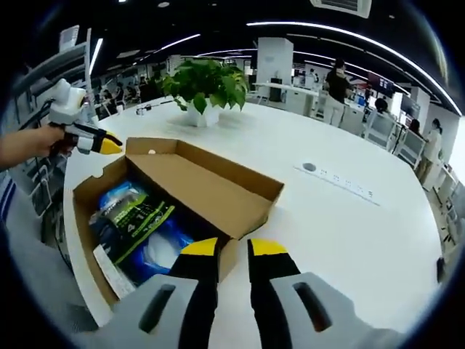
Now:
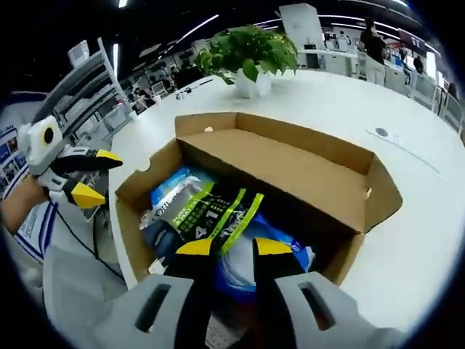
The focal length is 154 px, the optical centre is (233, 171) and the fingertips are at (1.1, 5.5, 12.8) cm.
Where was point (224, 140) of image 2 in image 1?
[160, 164]
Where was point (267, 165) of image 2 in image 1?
[183, 187]
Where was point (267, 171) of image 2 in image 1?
[180, 191]
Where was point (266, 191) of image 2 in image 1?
[176, 205]
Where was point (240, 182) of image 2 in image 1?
[164, 197]
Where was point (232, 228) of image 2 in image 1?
[150, 226]
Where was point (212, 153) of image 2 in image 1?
[147, 173]
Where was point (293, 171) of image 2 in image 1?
[201, 193]
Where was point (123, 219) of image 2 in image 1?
[77, 213]
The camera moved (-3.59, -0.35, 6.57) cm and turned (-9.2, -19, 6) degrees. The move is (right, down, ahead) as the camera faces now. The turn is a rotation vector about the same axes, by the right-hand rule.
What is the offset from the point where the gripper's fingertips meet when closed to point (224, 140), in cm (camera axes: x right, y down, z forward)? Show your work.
Same point in image 1: (160, 164)
Lens distortion: too large to triangulate
Estimated depth: about 25.0 cm
Right of the camera: about -1.5 cm
Down from the camera: about -5.2 cm
Offset = (right, down, depth) - fingertips = (-1.5, -5.2, 25.0) - (1.1, 5.5, 12.8) = (-2.6, -10.7, 12.2) cm
Between the fingers? no
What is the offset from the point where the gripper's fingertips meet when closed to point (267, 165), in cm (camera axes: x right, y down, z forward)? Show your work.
Same point in image 1: (183, 187)
Lens distortion: too large to triangulate
Estimated depth: about 17.0 cm
Right of the camera = (x - centre x) * depth / focal length = (267 - 233) * 17.0 / 154 = 3.8 cm
Down from the camera = (y - centre y) * depth / focal length = (165 - 171) * 17.0 / 154 = -0.7 cm
Offset = (right, down, depth) - fingertips = (3.8, -0.7, 17.0) - (1.1, 5.5, 12.8) = (2.7, -6.2, 4.2) cm
Between the fingers? no
